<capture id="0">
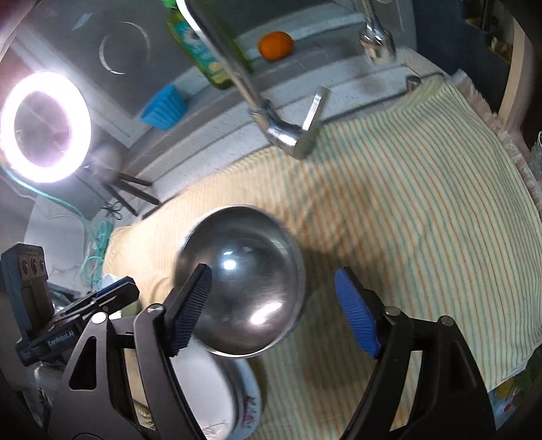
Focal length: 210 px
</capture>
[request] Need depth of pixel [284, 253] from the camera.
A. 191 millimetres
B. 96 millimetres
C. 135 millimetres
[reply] A.
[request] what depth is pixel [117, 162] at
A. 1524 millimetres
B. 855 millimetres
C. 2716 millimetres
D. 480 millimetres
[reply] D.
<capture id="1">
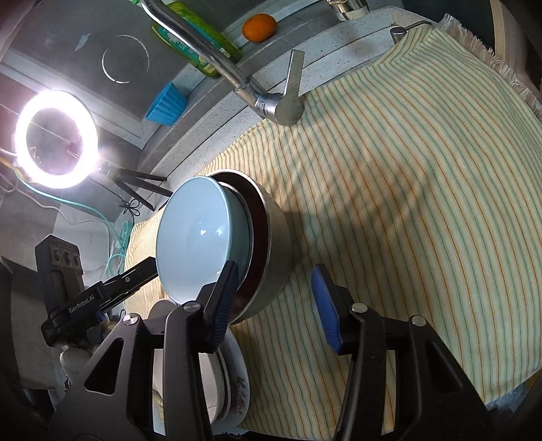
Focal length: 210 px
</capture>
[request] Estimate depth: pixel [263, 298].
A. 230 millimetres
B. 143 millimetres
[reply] B.
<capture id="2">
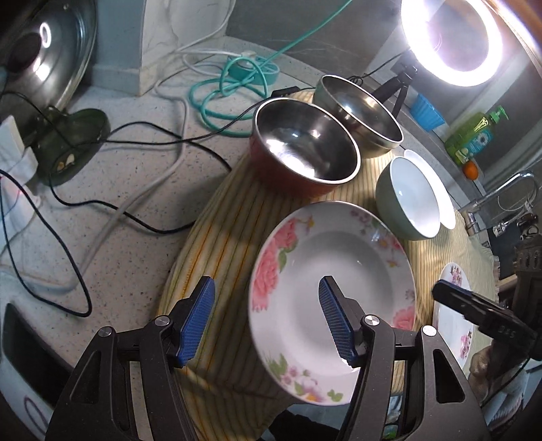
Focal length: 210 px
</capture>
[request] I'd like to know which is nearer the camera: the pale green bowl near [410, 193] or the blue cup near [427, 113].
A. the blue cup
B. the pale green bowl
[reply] B.
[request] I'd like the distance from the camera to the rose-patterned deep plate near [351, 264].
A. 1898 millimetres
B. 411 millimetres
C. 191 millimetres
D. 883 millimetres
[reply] C.
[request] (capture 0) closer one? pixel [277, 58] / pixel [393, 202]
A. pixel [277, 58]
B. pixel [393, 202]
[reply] B.
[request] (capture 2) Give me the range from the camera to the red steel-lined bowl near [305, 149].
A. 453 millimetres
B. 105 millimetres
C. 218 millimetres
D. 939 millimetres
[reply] C.
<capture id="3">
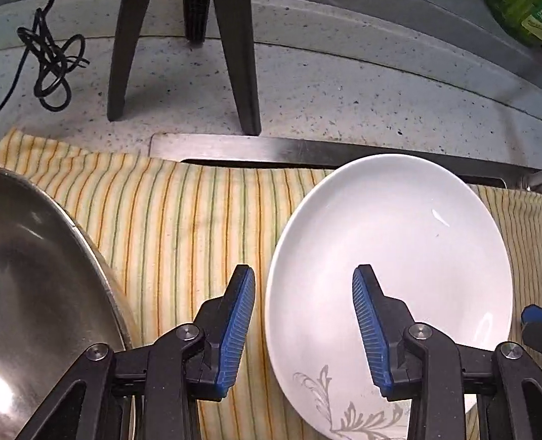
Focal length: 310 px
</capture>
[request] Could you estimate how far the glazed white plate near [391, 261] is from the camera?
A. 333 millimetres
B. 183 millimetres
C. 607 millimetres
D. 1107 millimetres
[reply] B.
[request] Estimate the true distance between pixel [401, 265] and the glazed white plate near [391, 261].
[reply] 9 millimetres
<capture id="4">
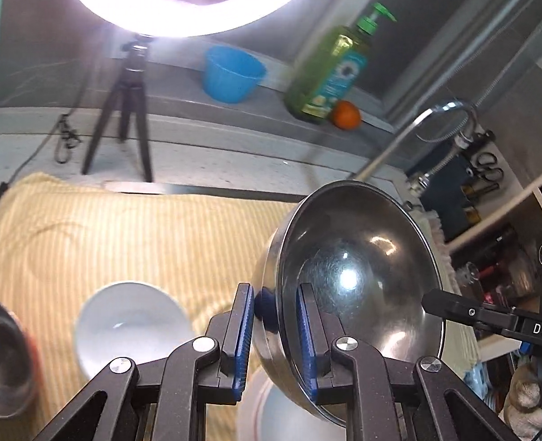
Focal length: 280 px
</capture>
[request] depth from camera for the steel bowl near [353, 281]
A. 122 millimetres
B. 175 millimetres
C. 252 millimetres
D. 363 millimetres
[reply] B.
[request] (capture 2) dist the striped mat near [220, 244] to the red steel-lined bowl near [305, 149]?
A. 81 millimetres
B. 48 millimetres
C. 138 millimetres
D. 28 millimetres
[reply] C.
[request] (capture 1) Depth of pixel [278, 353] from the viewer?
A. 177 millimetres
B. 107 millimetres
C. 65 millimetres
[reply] A.
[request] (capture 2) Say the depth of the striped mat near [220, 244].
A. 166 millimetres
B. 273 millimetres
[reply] A.
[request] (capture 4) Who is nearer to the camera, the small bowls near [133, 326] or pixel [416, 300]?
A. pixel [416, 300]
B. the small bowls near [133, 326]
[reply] A.
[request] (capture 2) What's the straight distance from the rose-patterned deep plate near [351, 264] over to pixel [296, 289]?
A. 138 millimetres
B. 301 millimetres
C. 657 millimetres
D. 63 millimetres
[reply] D.
